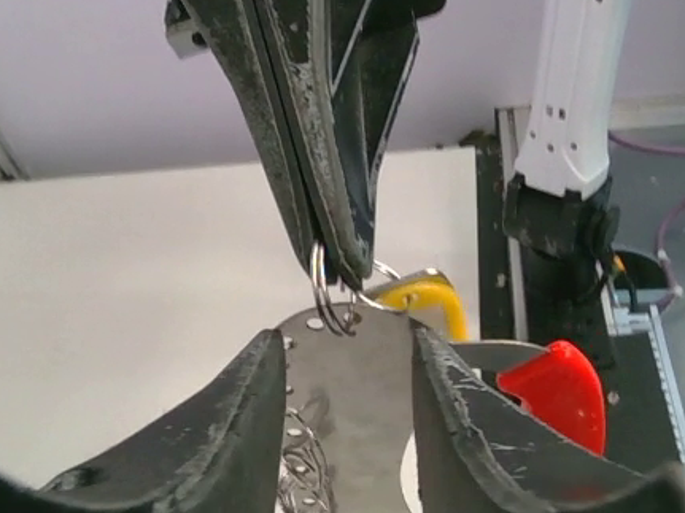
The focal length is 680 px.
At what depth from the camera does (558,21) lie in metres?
0.477

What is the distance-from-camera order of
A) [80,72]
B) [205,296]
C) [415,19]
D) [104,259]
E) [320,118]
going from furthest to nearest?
[80,72] > [104,259] > [205,296] > [415,19] > [320,118]

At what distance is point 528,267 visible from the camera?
0.647 meters

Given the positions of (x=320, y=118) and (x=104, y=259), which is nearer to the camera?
(x=320, y=118)

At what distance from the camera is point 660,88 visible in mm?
835

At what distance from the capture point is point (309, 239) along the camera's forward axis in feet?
0.445

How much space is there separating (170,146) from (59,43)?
0.194 m

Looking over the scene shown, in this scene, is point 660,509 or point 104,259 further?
point 104,259

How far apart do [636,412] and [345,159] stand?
0.505 m

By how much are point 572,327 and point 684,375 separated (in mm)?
100

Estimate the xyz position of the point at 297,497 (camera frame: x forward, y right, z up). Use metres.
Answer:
(0.165, -0.011, -0.059)

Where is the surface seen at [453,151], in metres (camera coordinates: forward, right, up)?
(0.861, 0.140, 0.132)

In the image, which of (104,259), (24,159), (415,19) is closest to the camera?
(415,19)

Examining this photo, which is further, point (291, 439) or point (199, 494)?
point (291, 439)

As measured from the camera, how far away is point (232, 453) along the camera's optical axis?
84 mm

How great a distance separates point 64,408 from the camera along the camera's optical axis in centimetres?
67.8

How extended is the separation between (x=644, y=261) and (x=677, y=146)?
19.9cm

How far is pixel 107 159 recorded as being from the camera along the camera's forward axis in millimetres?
1018

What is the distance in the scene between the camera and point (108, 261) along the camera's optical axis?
2.716ft

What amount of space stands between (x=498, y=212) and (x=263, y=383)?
0.686 m

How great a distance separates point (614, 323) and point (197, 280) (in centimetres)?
44.2

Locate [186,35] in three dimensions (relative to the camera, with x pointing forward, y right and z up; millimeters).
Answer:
(192, -44, 62)

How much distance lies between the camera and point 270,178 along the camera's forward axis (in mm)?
137
